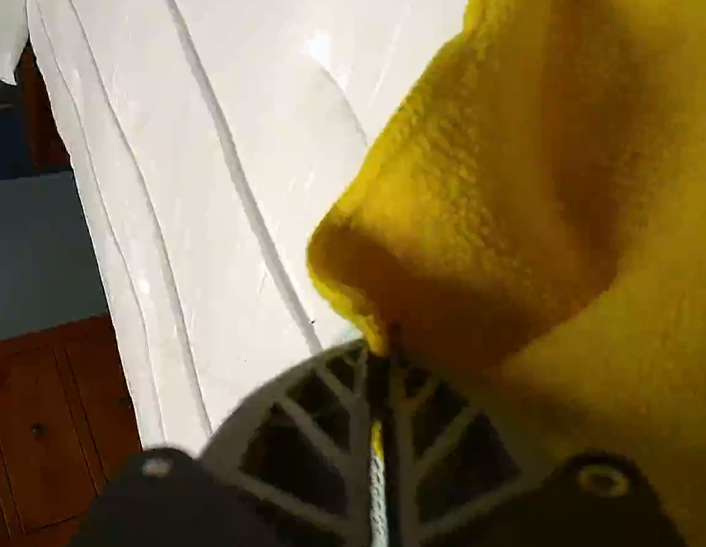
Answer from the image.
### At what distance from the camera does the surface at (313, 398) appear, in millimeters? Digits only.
105

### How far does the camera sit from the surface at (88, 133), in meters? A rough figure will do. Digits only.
0.81

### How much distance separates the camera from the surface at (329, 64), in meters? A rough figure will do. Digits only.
0.23

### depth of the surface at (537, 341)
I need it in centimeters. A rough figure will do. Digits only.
12

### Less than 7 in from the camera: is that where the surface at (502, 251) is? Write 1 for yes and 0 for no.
1

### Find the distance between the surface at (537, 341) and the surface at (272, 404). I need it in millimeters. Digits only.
55

